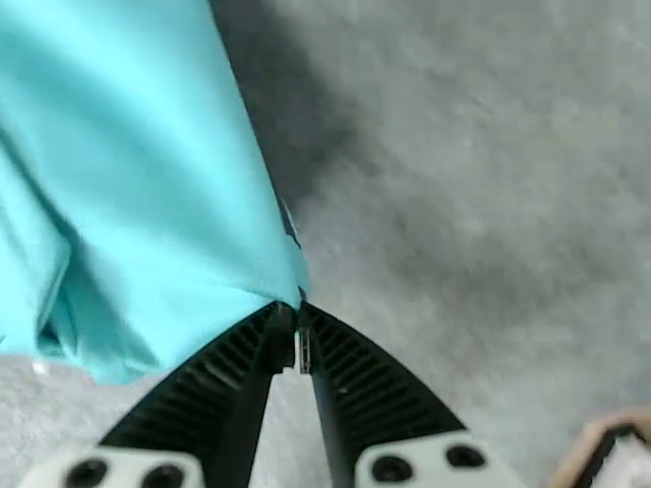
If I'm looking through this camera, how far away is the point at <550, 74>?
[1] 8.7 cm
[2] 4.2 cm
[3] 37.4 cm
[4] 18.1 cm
4
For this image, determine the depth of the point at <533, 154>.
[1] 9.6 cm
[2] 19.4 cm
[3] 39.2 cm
2
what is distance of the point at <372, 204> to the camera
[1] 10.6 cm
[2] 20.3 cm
2
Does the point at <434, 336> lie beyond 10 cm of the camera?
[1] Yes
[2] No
1
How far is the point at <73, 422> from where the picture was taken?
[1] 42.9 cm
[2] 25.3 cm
2
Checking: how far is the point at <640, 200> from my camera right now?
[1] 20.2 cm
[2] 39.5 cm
1
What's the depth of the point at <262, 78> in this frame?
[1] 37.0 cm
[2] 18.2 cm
2
